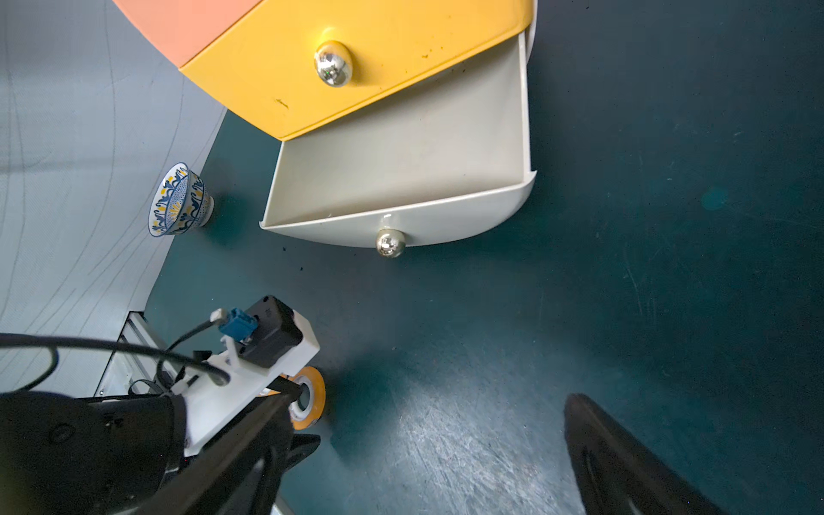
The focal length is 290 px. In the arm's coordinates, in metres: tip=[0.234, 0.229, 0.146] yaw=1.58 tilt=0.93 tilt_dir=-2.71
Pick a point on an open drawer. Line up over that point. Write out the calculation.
Open drawer: pixel (401, 214)
Spot straight below the gripper: (515, 393)
Error right in the picture ≈ -0.044 m
Error up in the picture ≈ 0.103 m
Picture right, in the arm's axes = (cos(yaw), sin(yaw)) = (cos(1.58), sin(1.58)) = (-0.009, 1.000)
Picture up, in the arm's axes = (-sin(yaw), cos(yaw)) = (-1.000, -0.009)
Move = error right × picture right + error up × picture up = -0.044 × (-0.009, 1.000) + 0.103 × (-1.000, -0.009) = (-0.103, -0.045) m
Target = tip + move = (0.234, 0.229) + (-0.103, -0.045) = (0.131, 0.184) m
Distance to move = √((-0.103)² + (-0.045)²) = 0.112 m
Already lined up (within 0.02 m)? 0.112 ≥ 0.02, so no
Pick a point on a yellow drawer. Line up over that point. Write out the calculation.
Yellow drawer: pixel (401, 67)
Spot straight below the gripper: (515, 393)
Error right in the picture ≈ -0.029 m
Error up in the picture ≈ 0.186 m
Picture right, in the arm's axes = (cos(yaw), sin(yaw)) = (cos(1.58), sin(1.58)) = (-0.009, 1.000)
Picture up, in the arm's axes = (-sin(yaw), cos(yaw)) = (-1.000, -0.009)
Move = error right × picture right + error up × picture up = -0.029 × (-0.009, 1.000) + 0.186 × (-1.000, -0.009) = (-0.186, -0.031) m
Target = tip + move = (0.234, 0.229) + (-0.186, -0.031) = (0.048, 0.198) m
Distance to move = √((-0.186)² + (-0.031)²) = 0.189 m
Already lined up (within 0.02 m)? 0.189 ≥ 0.02, so no
